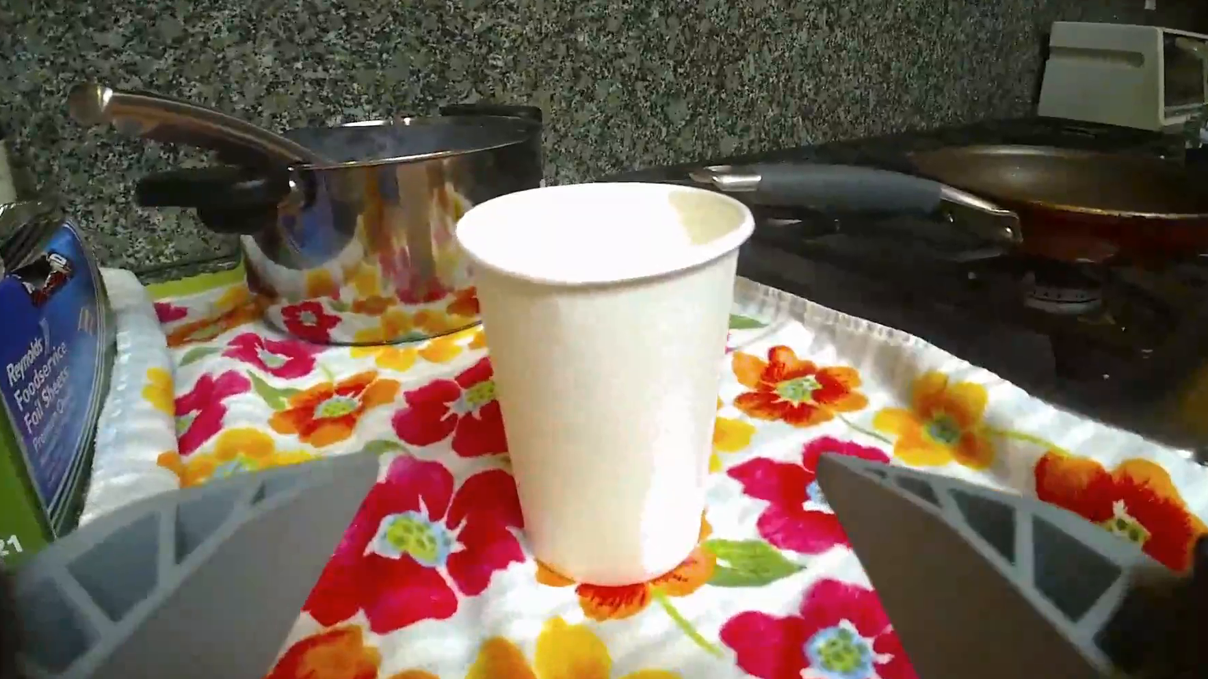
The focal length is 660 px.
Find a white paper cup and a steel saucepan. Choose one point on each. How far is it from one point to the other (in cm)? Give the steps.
White paper cup: at (605, 282), depth ~ 14.6 cm
Steel saucepan: at (343, 230), depth ~ 33.7 cm
Gap across the image ~ 13.4 cm
Depth gap = 33.7 - 14.6 = 19.1 cm
Distance = sqrt(gap across the image**2 + depth gap**2) = sqrt(13.4**2 + 19.1**2) = 23.3 cm
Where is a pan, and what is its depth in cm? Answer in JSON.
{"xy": [1127, 193], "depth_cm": 43.6}
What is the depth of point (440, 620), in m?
0.183
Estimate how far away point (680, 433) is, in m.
0.174
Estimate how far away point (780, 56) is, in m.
0.797
